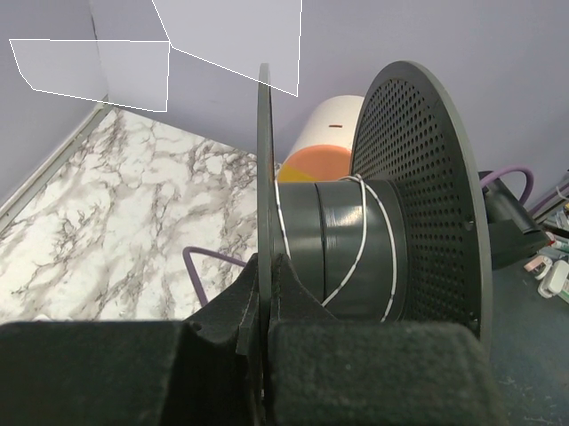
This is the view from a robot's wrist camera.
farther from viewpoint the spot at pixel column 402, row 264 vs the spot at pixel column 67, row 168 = spot at pixel column 67, row 168
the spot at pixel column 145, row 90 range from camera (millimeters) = 812
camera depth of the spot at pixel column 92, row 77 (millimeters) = 760
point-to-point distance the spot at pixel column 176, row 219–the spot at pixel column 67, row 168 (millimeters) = 243
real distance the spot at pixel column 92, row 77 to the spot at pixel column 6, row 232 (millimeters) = 379
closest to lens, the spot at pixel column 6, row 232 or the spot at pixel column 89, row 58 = spot at pixel column 6, row 232
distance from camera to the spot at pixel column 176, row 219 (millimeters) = 682
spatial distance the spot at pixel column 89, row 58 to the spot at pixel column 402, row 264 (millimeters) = 816
